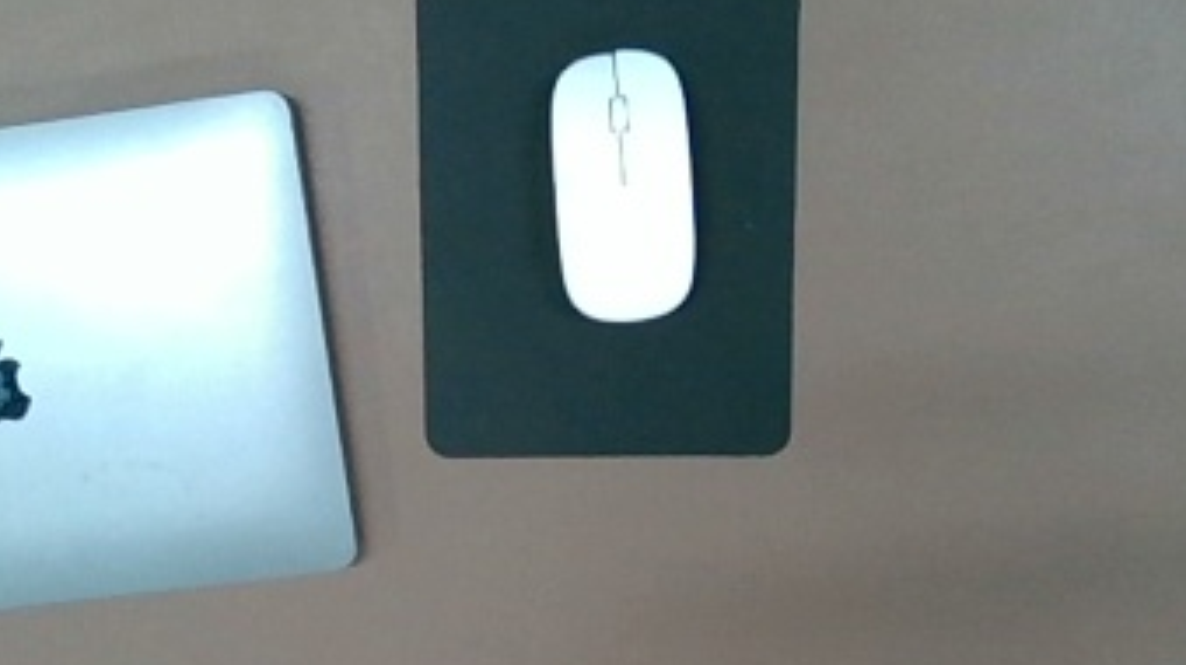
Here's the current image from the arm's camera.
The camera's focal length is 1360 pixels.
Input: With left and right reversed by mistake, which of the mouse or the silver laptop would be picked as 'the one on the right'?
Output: the silver laptop
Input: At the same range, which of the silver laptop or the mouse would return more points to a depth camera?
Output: the silver laptop
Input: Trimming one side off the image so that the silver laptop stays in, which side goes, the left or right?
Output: right
